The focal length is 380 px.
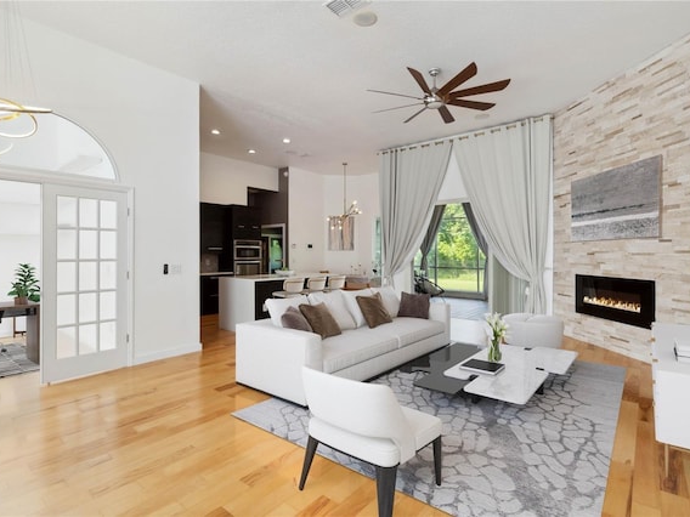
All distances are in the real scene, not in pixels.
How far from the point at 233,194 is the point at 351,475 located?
24.9ft

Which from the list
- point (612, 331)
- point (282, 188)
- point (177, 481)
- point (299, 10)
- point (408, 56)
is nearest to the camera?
point (177, 481)

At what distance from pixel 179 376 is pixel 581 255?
18.2 ft

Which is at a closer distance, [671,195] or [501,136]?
[671,195]

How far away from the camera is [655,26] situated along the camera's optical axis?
3640 millimetres

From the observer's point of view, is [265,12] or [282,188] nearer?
[265,12]

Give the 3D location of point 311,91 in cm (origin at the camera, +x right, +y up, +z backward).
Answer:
(-45, 225, -511)

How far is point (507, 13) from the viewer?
11.2ft

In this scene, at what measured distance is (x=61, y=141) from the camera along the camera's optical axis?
4034 mm

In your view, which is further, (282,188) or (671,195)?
(282,188)

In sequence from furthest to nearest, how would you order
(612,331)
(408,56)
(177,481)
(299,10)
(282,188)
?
(282,188), (612,331), (408,56), (299,10), (177,481)

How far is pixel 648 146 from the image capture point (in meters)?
4.39

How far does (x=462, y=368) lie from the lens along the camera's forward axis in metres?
3.44

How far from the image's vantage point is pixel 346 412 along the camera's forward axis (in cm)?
191

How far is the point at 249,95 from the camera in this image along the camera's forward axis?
526 centimetres

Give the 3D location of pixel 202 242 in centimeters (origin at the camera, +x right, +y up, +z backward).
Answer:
(-306, 35, -818)

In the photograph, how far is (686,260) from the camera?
401 centimetres

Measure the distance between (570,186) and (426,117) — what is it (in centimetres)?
241

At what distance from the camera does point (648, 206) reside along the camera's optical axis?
173 inches

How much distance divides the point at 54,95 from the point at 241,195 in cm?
515

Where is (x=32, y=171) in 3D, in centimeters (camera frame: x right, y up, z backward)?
(-304, 84, -374)

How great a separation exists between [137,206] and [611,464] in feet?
16.6

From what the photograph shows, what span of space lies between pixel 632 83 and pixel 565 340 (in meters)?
3.52
